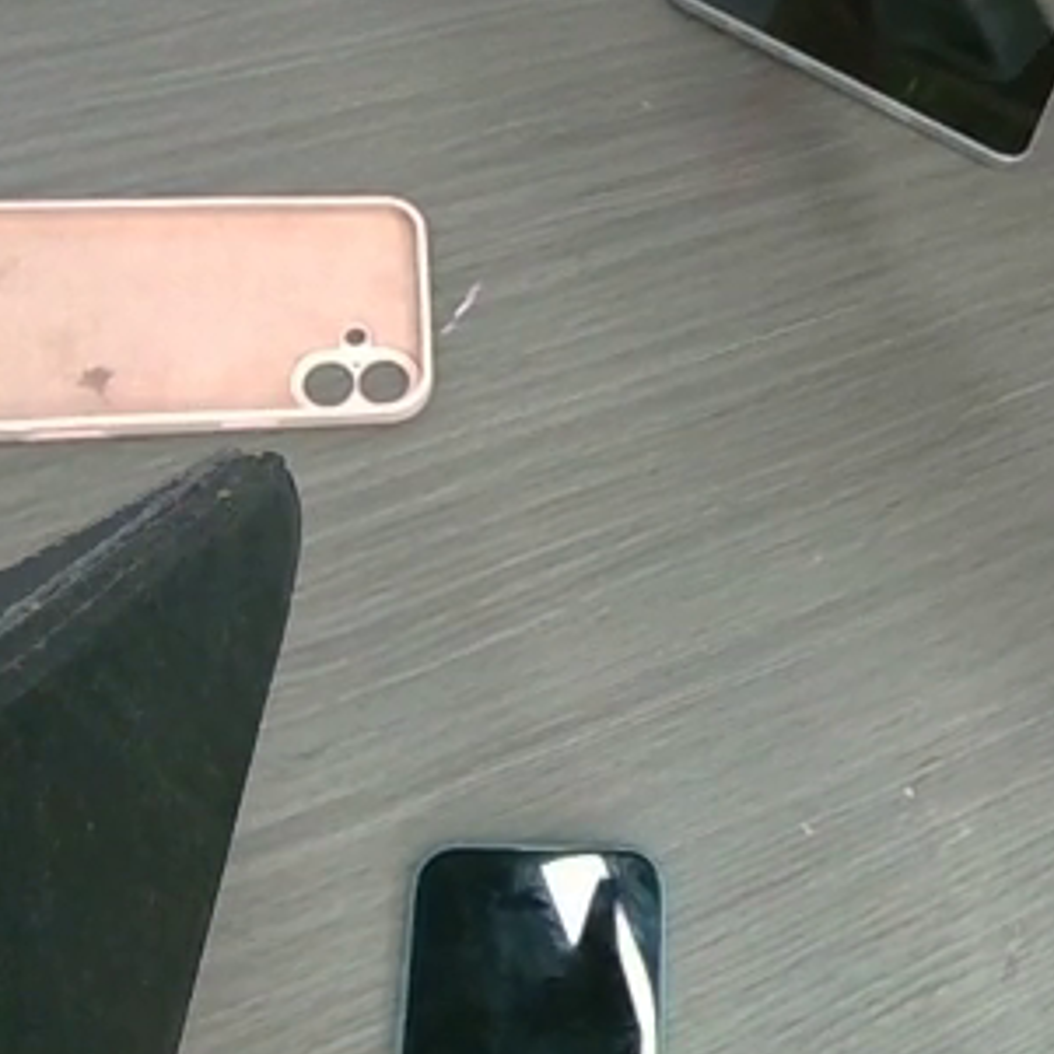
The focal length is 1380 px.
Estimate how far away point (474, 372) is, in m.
0.459
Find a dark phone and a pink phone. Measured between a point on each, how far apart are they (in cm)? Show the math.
Dark phone: at (534, 947), depth ≈ 37.5 cm
Pink phone: at (54, 320), depth ≈ 43.6 cm
Difference in the image plane ≈ 23.6 cm
Depth difference = 43.6 - 37.5 = 6.1 cm
Straight-line distance = √(difference in the image plane² + depth difference²) = √(23.6² + 6.1²) = 24.4 cm
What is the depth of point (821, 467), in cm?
46.7
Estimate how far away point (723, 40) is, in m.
0.544
